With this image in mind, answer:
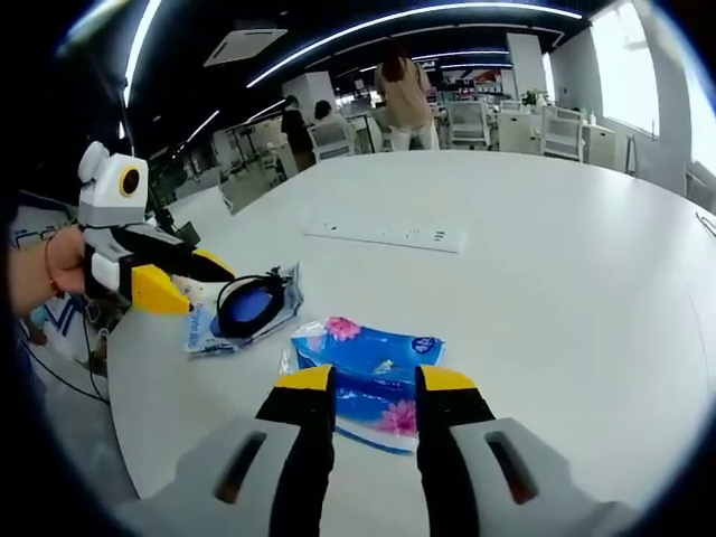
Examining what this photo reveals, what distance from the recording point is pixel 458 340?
20.6 cm

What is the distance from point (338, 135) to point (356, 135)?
693 millimetres

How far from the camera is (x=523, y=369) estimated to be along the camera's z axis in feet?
0.527

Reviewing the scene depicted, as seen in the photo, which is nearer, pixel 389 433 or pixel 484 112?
pixel 389 433

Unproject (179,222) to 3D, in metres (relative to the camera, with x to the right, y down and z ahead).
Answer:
(-1.604, -0.328, 1.485)

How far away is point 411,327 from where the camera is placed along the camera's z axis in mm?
233

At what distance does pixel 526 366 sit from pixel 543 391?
0.030 m

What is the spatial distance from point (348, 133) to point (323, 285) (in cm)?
290.7

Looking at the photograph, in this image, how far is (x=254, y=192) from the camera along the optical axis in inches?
144.05

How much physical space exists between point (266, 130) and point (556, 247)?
503.0cm

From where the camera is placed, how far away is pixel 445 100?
2.361 meters

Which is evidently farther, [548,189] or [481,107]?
[481,107]

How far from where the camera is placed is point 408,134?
2.083 m

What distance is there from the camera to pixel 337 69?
366.2 centimetres

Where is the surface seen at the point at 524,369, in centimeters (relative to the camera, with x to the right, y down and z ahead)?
(13.6, 9.6, 16.0)

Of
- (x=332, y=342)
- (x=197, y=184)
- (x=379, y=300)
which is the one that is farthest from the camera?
(x=197, y=184)

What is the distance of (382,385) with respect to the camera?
0.528 ft

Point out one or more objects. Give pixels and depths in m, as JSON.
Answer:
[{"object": "bag", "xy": [248, 308], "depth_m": 0.294}, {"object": "power strip", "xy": [386, 236], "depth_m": 0.379}, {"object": "tissue pack", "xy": [368, 349], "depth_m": 0.216}]
